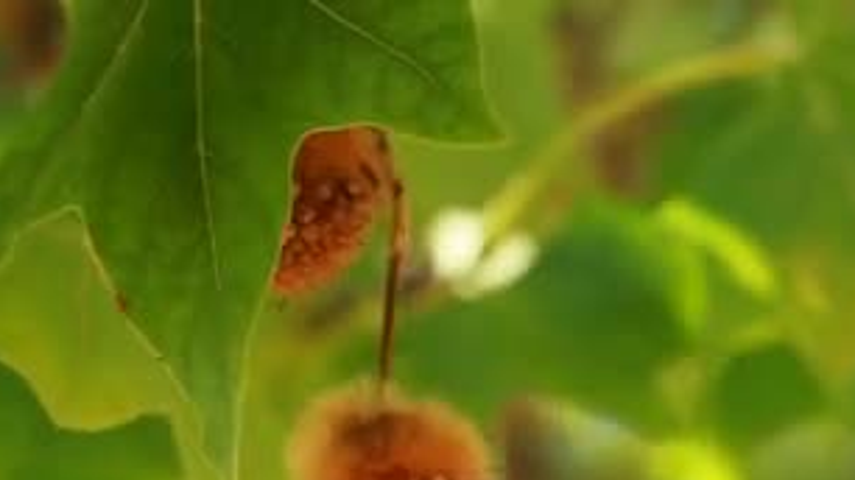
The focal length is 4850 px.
1. Along the viewing direction, how far away is the thin stem at pixel (624, 110)? I need it in millimetres. Tell me briefly.
I'd estimate 661 mm.
